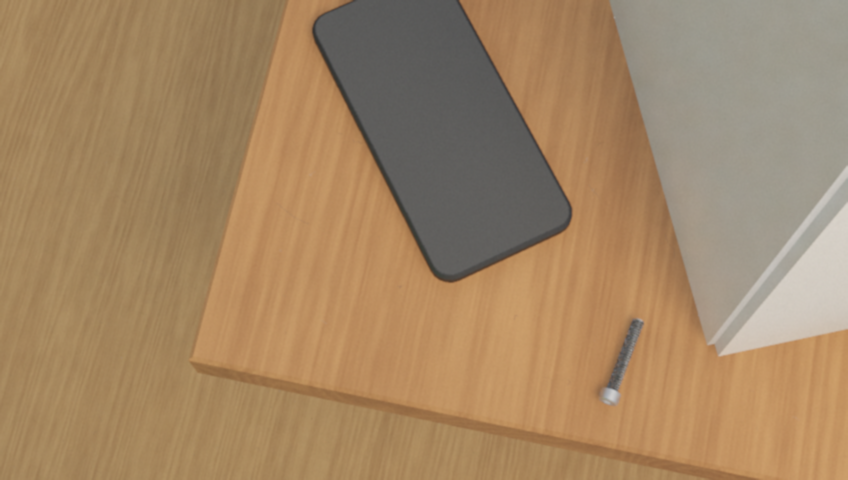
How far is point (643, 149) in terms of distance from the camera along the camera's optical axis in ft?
2.179

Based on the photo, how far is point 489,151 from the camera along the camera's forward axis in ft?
2.152

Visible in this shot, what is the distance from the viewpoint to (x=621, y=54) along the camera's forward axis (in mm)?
680

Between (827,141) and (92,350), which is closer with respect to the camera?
(827,141)

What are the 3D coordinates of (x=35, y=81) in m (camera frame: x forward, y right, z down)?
(1.437, -0.404, -0.165)

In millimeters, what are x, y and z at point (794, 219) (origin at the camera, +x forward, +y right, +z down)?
(477, 128, -7)

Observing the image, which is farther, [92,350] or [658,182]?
[92,350]

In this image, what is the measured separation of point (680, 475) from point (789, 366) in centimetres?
69.8

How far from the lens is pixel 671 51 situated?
59.2 cm

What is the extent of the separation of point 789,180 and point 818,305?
117mm

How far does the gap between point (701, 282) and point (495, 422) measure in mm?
112

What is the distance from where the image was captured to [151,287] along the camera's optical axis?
1367 millimetres

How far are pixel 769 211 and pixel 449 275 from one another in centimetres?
17.8

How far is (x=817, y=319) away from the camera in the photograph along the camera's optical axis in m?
0.600

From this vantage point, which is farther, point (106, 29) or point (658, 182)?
point (106, 29)

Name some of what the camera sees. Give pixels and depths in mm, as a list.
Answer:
- phone (442, 132): 659 mm

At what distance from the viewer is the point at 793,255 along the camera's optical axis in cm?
49.7

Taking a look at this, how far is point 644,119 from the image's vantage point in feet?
2.186
